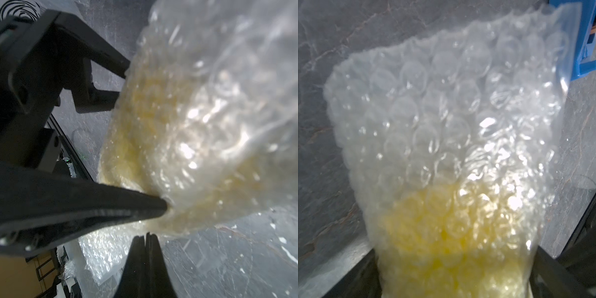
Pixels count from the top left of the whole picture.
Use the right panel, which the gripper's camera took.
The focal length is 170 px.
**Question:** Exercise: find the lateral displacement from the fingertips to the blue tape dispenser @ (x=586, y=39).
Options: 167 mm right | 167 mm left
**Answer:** 167 mm right

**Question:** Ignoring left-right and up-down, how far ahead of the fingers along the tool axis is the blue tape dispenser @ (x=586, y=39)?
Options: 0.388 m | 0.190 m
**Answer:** 0.190 m

